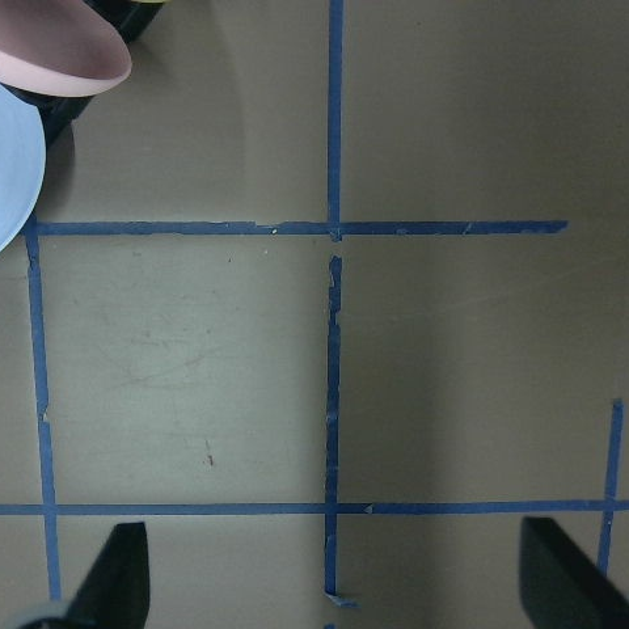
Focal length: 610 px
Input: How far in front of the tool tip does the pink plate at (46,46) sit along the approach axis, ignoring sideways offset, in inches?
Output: 9 in
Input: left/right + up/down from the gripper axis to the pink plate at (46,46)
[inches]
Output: 6 in to the left, 8 in up
